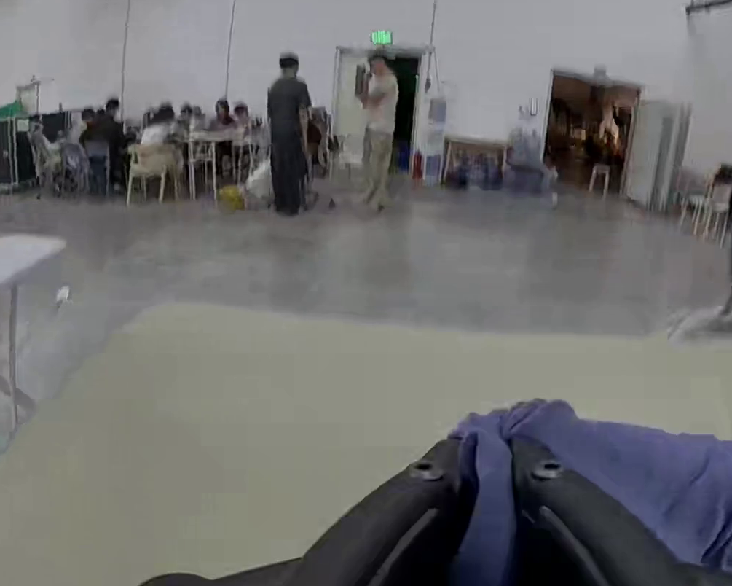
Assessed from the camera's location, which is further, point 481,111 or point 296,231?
point 481,111

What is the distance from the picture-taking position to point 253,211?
442.7cm

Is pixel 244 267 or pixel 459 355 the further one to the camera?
pixel 244 267

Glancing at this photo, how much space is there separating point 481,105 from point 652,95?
305.3 centimetres

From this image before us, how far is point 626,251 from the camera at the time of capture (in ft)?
11.46

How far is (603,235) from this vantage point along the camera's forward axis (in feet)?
13.06

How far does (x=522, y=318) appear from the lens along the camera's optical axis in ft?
7.51

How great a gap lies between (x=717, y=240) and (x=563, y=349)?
501.6 centimetres

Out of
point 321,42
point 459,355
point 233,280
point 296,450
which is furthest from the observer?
point 321,42

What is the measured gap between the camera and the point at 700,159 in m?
5.40

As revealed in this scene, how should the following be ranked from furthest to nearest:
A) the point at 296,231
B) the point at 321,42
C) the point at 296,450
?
the point at 321,42, the point at 296,231, the point at 296,450

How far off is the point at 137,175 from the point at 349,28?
3.91 m

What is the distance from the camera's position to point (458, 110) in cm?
604.3

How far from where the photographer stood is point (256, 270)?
9.513 feet

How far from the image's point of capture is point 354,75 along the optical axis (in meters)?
6.11

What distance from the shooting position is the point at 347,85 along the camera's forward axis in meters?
6.19

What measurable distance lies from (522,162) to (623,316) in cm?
401.8

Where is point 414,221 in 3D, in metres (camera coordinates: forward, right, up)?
(4.197, 0.482, 0.735)

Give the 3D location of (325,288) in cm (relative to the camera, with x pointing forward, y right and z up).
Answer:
(264.3, -26.0, 2.3)

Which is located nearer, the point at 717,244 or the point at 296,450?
the point at 296,450

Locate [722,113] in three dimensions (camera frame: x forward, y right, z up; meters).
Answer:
(4.962, 6.187, 3.246)

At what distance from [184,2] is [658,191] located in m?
8.78

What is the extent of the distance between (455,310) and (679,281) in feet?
6.82
